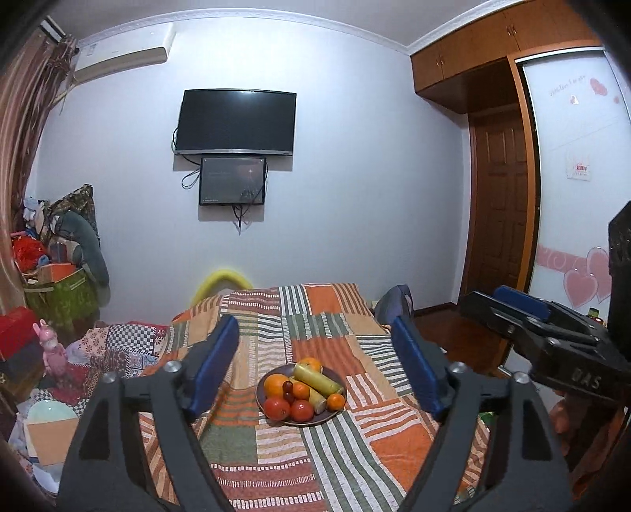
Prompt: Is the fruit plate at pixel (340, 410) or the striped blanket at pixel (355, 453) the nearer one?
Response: The striped blanket is closer to the camera.

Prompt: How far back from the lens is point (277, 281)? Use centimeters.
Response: I'd say 159.1 cm.

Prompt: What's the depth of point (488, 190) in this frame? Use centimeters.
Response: Somewhere near 174.1 cm.

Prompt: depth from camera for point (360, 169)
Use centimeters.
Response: It's 162.2 cm away.

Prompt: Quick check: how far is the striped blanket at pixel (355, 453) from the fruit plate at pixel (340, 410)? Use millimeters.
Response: They're about 116 mm apart.

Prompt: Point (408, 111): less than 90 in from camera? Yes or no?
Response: Yes

